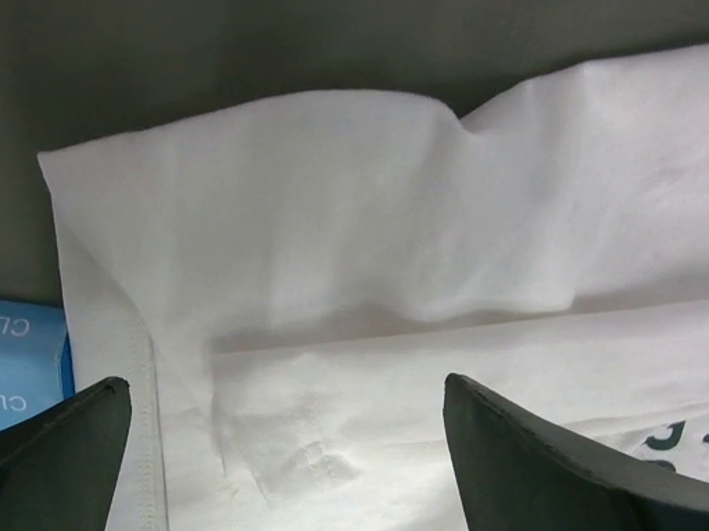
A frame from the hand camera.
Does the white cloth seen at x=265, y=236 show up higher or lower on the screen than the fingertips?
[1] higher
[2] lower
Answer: 1
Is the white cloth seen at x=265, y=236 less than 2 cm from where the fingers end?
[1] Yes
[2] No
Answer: 2
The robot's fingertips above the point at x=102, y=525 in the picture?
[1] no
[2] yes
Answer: 2
